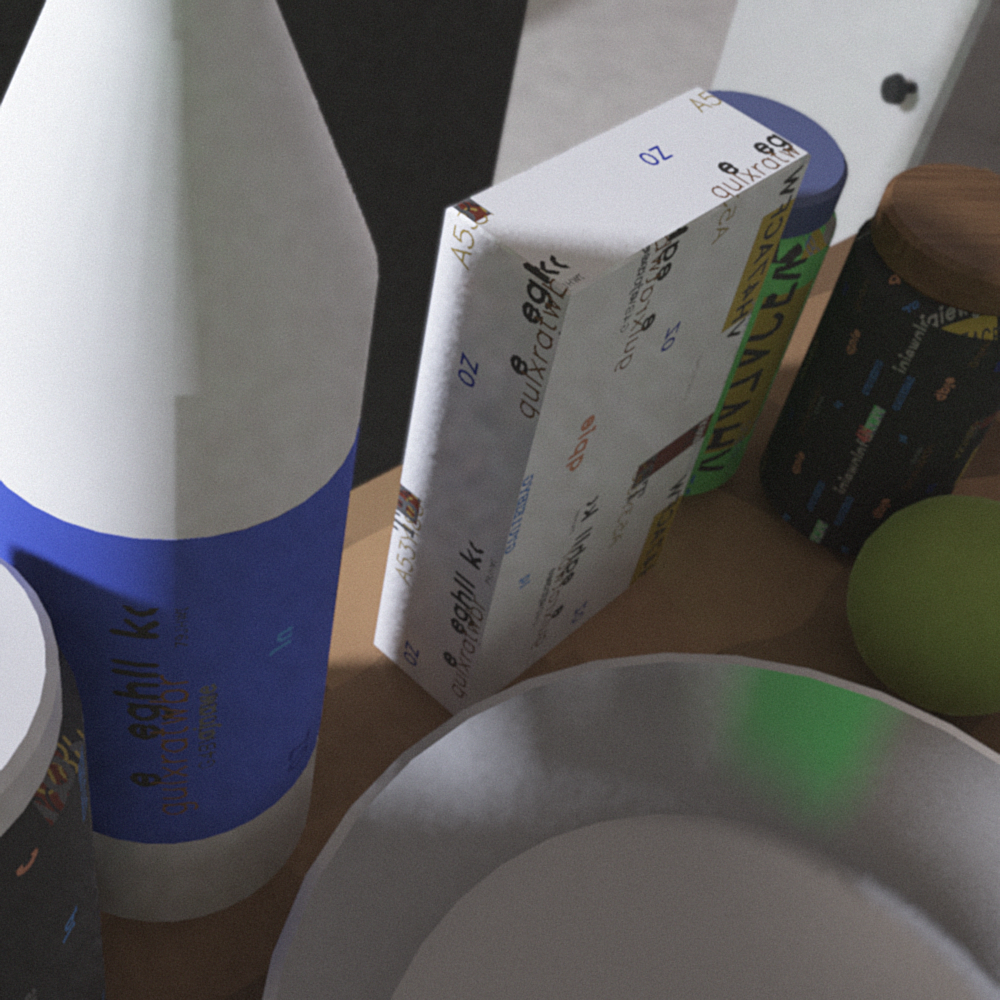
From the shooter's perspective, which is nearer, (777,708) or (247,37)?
(247,37)

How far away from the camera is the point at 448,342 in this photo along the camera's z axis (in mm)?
339

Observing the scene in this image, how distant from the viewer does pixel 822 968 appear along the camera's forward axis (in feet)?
1.249

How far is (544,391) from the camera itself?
12.73 inches

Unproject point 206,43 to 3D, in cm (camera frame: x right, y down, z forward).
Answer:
(-4.4, -6.8, 21.0)

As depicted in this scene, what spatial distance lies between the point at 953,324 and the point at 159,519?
0.260m

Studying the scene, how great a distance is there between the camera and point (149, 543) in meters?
0.256

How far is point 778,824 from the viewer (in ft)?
1.337

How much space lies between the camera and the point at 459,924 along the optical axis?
372 millimetres

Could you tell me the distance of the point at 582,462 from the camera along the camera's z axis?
1.205ft

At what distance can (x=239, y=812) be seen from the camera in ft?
1.102

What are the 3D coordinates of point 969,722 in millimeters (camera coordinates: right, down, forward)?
(151, 71, 453)

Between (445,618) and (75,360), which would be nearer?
(75,360)

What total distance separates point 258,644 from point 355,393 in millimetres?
60

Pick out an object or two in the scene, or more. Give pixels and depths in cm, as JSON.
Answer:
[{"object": "jar", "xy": [895, 363], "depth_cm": 43.0}]

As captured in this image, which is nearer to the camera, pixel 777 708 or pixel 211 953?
pixel 211 953

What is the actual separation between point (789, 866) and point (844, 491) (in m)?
0.131

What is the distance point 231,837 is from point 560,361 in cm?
14.0
